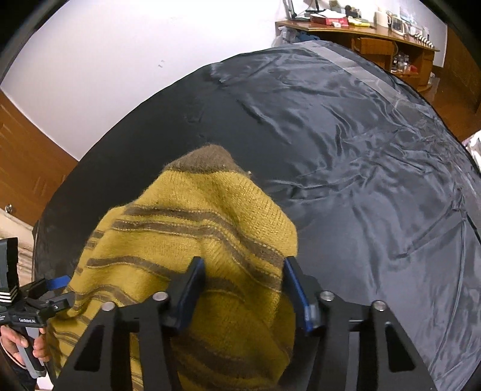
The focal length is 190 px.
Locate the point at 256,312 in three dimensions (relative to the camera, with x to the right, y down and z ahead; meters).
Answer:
(0.007, 0.052, 0.082)

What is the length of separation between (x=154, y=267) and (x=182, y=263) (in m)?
0.017

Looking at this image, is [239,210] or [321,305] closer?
[321,305]

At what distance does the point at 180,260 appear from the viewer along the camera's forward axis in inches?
3.73

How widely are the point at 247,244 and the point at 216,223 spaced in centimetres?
2.1

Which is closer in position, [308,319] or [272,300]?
[308,319]

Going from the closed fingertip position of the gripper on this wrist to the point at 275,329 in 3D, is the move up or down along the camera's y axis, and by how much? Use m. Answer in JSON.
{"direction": "down", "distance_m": 0.025}

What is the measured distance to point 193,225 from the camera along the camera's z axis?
10.5cm

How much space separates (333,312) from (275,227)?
0.168 ft

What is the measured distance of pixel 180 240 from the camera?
100 millimetres

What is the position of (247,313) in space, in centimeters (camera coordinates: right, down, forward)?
(0.2, 5.2, 8.1)

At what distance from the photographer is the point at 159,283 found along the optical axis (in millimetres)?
90

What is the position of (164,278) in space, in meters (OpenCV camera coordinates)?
(-0.043, 0.039, 0.091)

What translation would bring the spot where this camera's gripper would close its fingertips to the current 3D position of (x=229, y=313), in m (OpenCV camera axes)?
(-0.008, 0.015, -0.049)

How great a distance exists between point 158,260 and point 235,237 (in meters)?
0.046

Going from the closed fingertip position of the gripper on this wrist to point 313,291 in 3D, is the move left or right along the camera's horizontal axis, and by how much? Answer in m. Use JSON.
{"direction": "right", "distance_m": 0.028}

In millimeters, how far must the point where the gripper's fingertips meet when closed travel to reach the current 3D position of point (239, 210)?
48

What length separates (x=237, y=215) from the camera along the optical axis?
0.319ft

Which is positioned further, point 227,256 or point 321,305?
point 227,256

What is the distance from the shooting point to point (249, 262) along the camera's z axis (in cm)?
9.0

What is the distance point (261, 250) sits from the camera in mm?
89

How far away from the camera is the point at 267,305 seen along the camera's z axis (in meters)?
0.082

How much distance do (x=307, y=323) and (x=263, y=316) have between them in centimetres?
3.3

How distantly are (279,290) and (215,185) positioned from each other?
0.066 m

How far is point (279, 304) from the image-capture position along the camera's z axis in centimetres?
8.1
